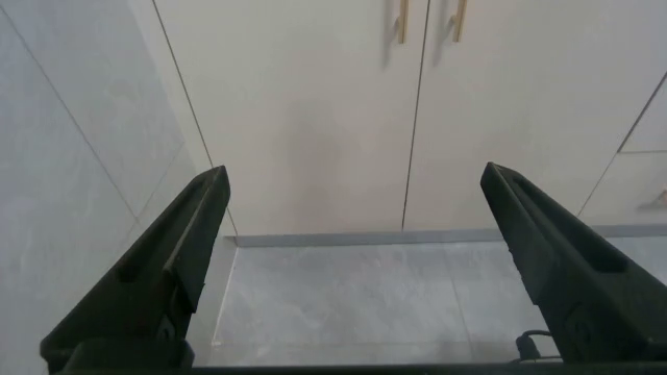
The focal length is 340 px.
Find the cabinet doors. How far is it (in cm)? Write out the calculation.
Location: (312, 115)
Opposite edges: (197, 117), (414, 117)
Apparent size = 414 - 197 = 217 px
True size ≈ 39.8 cm
Depth = focal length * true size / apparent size = 340 * 39.8 / 217 = 62.4 cm
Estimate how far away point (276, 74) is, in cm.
56.8
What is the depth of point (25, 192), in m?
0.338
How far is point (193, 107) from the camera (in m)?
0.605
